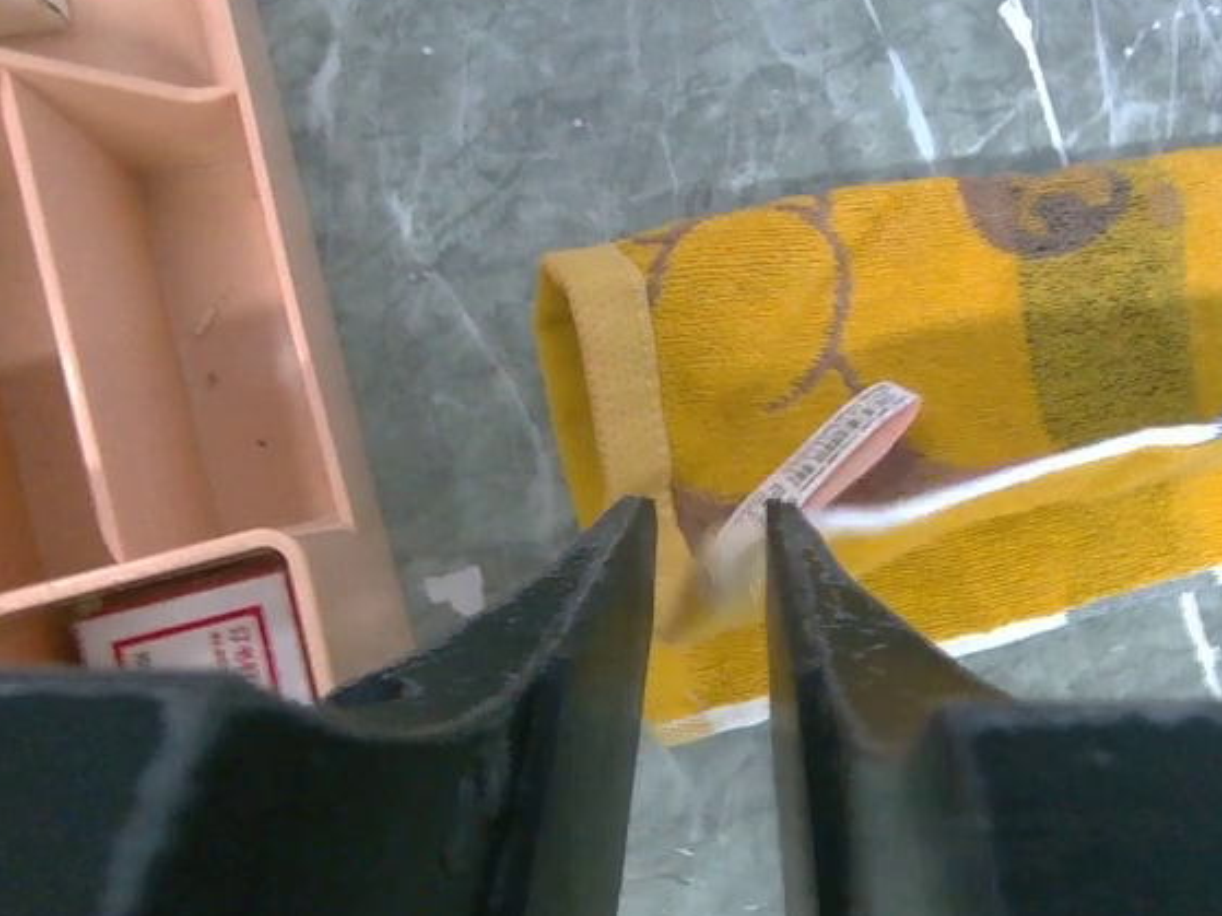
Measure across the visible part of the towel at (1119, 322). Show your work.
Actual size ≈ 11.1 cm
Edges: (1100, 165), (1153, 584)
Size in pixels = √((1153 - 1100)² + (584 - 165)²) = 422 px
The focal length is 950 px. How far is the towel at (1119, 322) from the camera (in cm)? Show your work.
Distance = focal length × actual size / size in pixels = 950 × 11.1 / 422 = 25.0 cm
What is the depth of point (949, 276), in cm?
23.3
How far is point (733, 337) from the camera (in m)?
0.217
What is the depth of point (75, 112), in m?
0.159
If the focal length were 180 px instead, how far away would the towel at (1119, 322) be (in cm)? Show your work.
Distance = focal length × actual size / size in pixels = 180 × 11.1 / 422 = 4.7 cm
